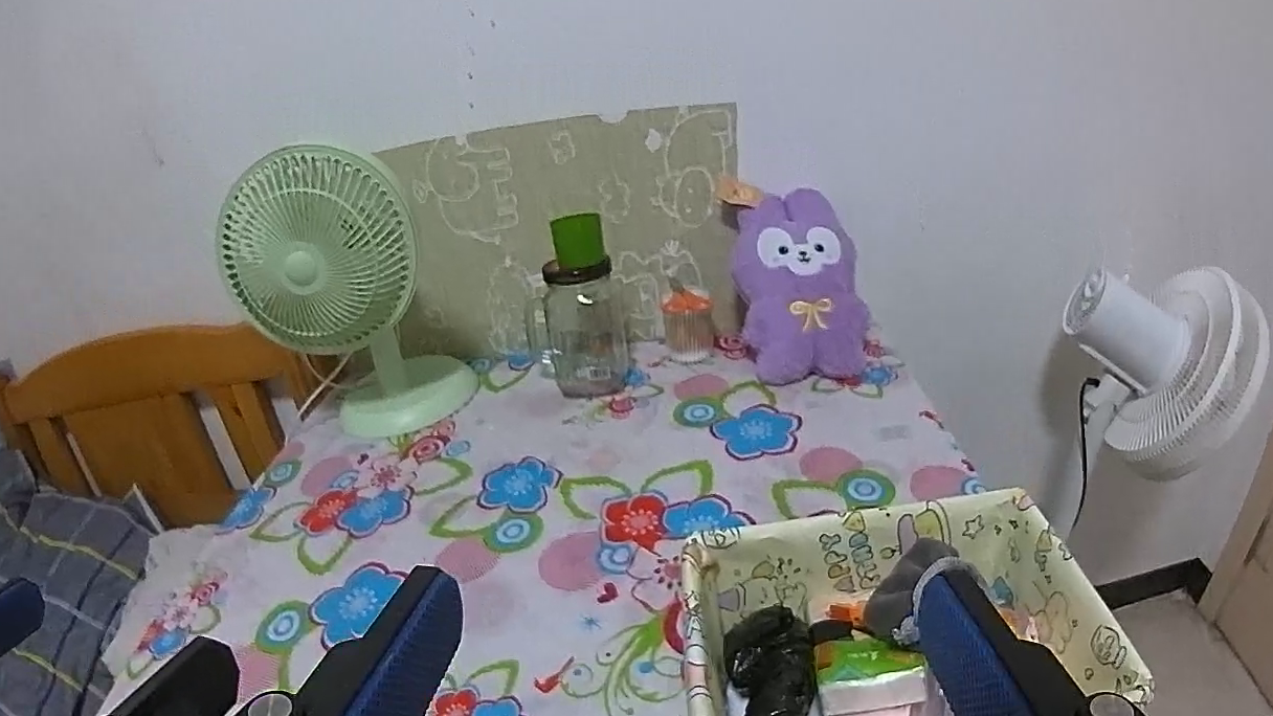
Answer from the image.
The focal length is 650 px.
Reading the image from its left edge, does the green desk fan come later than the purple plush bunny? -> no
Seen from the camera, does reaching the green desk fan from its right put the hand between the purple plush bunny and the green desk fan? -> yes
